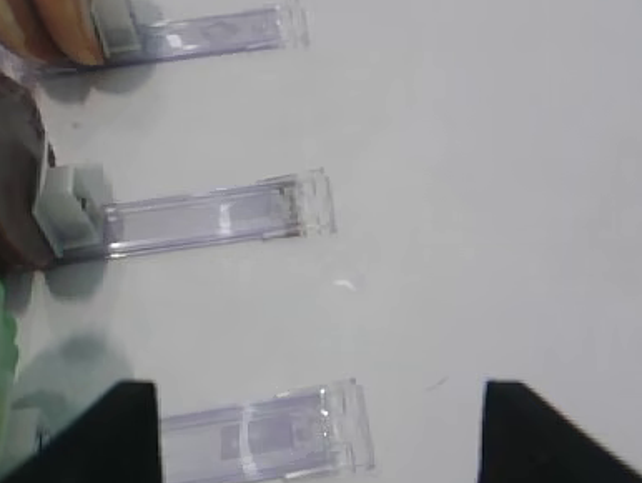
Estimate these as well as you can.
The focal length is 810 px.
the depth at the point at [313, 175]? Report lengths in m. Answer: 0.406 meters
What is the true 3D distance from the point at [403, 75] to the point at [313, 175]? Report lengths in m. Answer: 0.090 meters
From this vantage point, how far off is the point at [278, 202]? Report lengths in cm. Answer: 39.5 centimeters
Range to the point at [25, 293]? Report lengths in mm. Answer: 362 millimeters
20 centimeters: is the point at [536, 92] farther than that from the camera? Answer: yes
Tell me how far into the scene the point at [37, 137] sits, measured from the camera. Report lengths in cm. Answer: 36.2 centimeters
